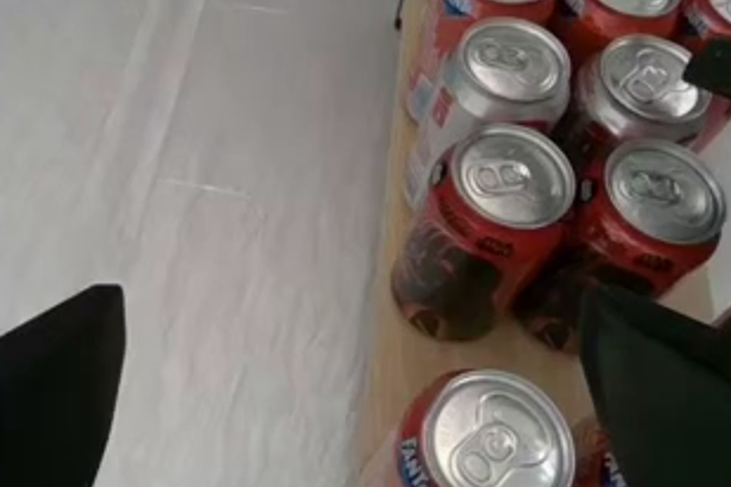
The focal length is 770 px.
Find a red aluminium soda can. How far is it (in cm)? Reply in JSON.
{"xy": [644, 232], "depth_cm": 32.8}
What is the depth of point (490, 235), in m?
0.328
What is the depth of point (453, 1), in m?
0.409
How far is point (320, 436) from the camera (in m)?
0.438
